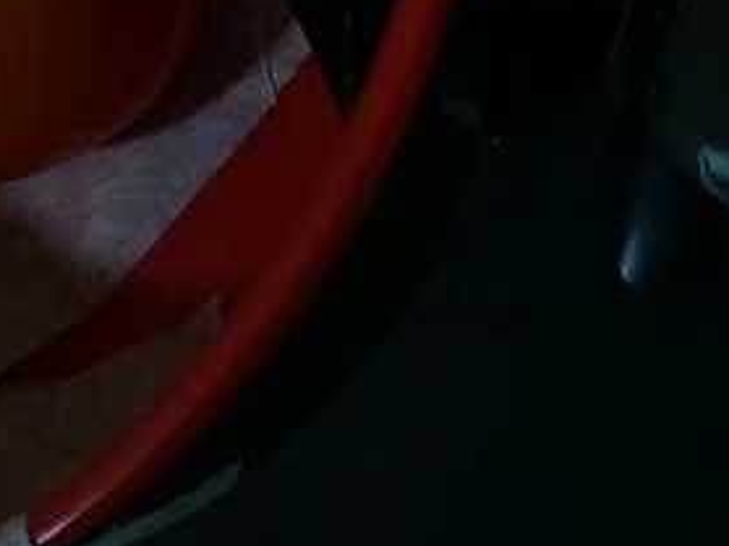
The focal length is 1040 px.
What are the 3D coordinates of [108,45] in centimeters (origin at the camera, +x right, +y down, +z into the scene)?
(-2.5, -2.2, 9.9)

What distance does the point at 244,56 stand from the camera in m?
0.118

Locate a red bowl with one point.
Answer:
(314, 184)

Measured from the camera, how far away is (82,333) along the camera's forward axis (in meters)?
0.124

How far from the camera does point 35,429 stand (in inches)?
4.33

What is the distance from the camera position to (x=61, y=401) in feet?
0.371

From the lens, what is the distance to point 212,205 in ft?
0.395

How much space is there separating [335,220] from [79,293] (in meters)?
0.074

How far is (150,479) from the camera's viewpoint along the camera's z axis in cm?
6.7

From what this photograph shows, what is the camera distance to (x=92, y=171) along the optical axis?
0.414ft

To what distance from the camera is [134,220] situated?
12.6cm

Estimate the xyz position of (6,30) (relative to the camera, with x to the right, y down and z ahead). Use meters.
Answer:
(-0.033, -0.022, 0.093)
